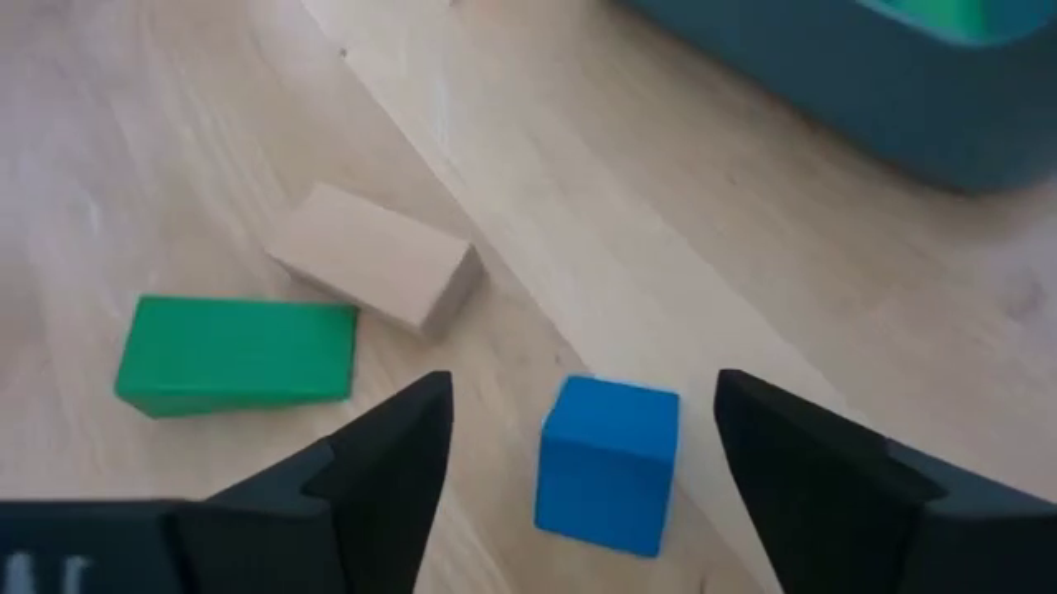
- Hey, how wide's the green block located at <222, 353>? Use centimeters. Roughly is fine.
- The green block located at <222, 353>: about 3 cm.
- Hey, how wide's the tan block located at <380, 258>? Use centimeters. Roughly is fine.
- The tan block located at <380, 258>: about 3 cm.
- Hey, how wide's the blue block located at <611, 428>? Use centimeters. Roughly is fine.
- The blue block located at <611, 428>: about 3 cm.
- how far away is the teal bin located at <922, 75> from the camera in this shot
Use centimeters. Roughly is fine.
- Close to 12 cm.
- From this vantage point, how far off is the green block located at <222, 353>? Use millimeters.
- About 147 mm.
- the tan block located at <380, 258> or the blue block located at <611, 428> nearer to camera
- The blue block is closer.
